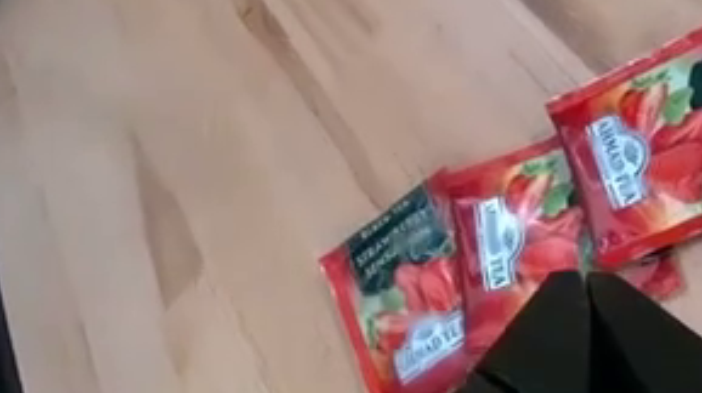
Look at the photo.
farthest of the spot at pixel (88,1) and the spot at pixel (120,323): spot at pixel (88,1)
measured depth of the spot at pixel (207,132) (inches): 16.1
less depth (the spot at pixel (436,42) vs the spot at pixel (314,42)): spot at pixel (436,42)
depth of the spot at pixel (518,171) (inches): 10.7
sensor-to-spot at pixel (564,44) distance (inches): 11.0
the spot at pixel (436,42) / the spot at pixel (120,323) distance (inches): 8.1
